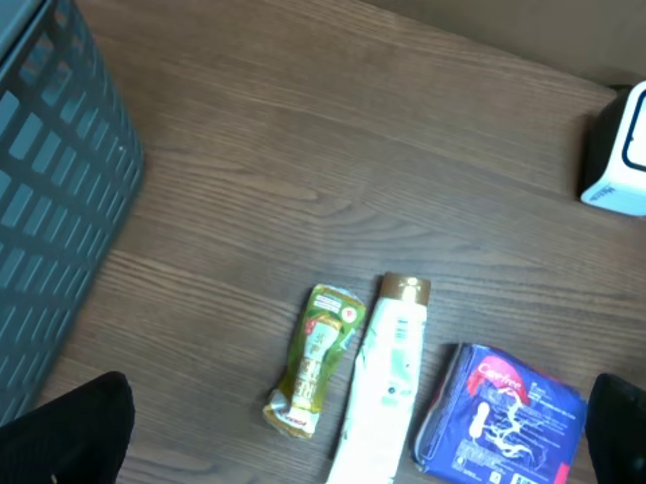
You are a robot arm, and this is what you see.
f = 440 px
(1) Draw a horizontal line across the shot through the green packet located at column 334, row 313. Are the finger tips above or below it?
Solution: Below.
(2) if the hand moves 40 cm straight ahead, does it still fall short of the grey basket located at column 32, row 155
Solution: No.
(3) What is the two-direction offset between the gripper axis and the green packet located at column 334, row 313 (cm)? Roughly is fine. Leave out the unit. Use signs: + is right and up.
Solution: [-2, -16]
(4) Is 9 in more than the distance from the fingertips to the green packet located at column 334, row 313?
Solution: No.
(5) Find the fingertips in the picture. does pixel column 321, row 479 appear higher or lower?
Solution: Lower.
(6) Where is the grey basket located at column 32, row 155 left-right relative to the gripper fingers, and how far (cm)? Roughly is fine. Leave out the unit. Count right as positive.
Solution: -19
